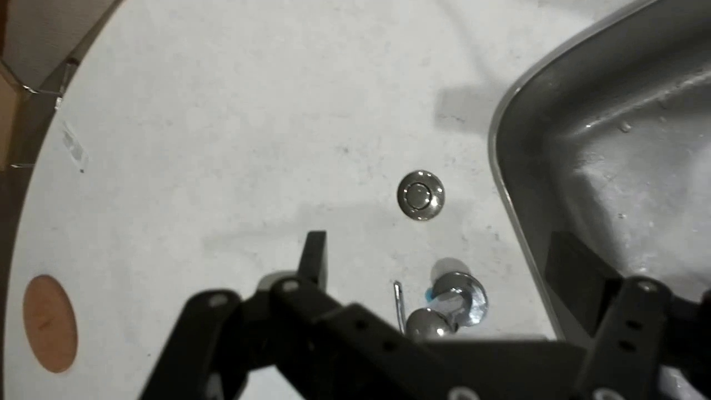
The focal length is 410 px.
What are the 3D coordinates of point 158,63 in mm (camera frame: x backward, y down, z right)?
(-553, -187, -272)

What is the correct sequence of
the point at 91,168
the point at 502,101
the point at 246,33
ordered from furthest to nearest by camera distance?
the point at 91,168
the point at 246,33
the point at 502,101

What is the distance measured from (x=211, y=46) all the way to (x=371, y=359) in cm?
50.5

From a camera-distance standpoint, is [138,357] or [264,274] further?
[138,357]

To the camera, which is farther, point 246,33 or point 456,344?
point 246,33

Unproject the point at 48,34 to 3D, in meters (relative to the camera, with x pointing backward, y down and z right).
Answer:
(-2.287, -0.933, -1.736)

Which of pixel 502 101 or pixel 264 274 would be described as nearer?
pixel 502 101

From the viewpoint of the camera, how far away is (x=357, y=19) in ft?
1.290

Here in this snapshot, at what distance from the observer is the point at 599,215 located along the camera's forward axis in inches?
12.13

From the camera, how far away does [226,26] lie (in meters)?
0.481

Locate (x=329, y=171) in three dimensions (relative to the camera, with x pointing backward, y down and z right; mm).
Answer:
(-426, -31, -31)

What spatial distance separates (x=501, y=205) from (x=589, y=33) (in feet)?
0.473

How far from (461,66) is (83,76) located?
0.613 m

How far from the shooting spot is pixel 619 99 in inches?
11.68

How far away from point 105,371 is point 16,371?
1.191ft

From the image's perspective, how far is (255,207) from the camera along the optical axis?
48.3 cm

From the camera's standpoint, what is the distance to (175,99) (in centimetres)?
54.1

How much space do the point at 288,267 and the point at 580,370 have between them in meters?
0.409

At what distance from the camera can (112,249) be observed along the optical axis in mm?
647

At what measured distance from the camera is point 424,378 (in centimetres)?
7.4

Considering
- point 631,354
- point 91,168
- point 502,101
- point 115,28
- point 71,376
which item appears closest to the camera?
point 631,354

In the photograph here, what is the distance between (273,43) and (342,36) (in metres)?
0.090

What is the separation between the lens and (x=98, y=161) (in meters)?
0.648
